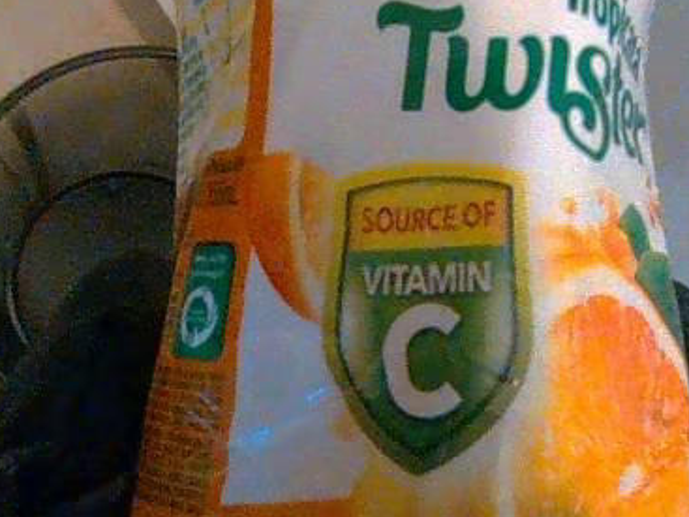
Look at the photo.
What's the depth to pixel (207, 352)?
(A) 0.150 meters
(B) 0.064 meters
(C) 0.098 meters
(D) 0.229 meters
(B) 0.064 meters
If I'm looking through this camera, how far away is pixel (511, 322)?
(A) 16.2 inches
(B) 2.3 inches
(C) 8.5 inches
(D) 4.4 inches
(B) 2.3 inches
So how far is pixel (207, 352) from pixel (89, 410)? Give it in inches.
0.4 inches
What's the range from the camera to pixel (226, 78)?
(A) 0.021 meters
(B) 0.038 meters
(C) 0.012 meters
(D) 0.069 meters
(D) 0.069 meters
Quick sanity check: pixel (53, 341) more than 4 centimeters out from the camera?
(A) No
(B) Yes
(B) Yes
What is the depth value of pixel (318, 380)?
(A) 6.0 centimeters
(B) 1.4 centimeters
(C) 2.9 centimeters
(A) 6.0 centimeters
